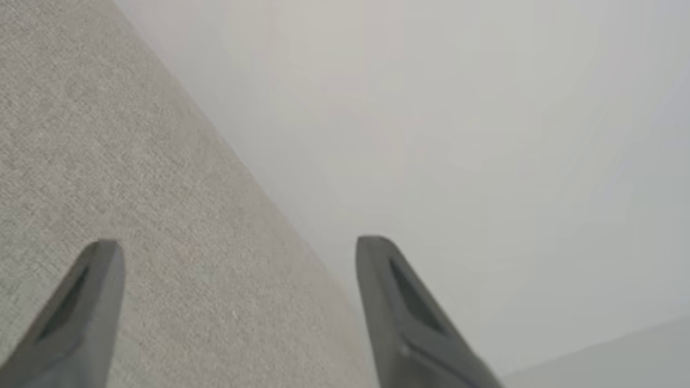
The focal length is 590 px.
- pixel (220, 239) depth (millimeters): 321
- closer to viewer pixel (25, 371) vs pixel (681, 55): pixel (25, 371)
- pixel (257, 300) distance from viewpoint (millimeters): 326
- pixel (151, 383) distance from viewpoint (millimeters): 221
- farther from camera (pixel (681, 256) vs pixel (222, 236)): pixel (681, 256)
